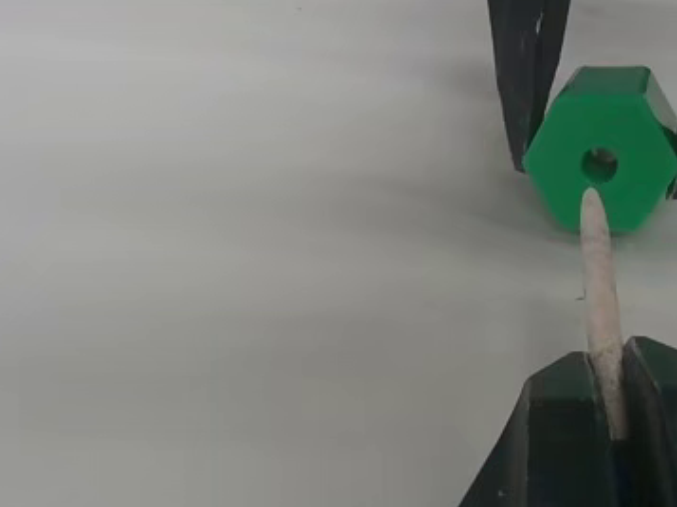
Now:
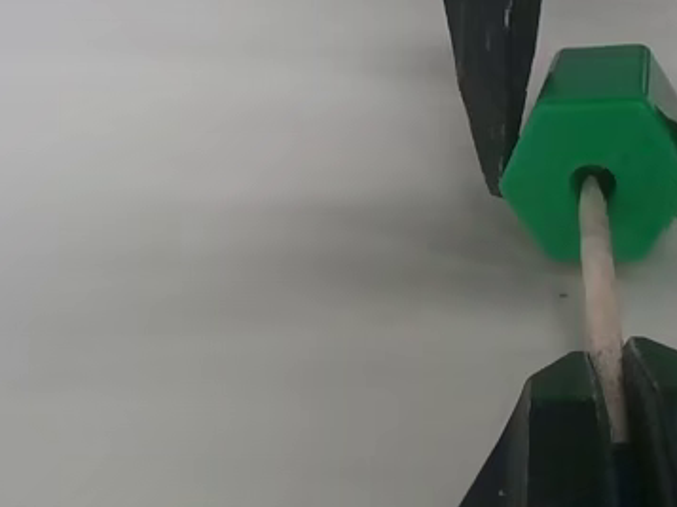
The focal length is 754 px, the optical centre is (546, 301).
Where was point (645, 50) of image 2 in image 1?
[647, 70]
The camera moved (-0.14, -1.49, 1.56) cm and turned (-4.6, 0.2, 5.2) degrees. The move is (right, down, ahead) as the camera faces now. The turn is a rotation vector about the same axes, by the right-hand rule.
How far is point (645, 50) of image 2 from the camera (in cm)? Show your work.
Match in image 1: (647, 70)
Lens distortion: small
With the camera's turn undone = (647, 70) rotated by (4.6, -0.2, -5.2) degrees = (622, -6)
Disparity in y = -6 - 50 = -56 px
Pixels from centre = -6 - 301 = -307 px
Depth = (focal length * move down - pixels from centre * move ahead) / disparity = (754 * (-1.49) - (-307) * 1.56) / (-56) = (-1123.46 - (-478.92)) / (-56) = -644.54 / (-56) = 11.5 cm
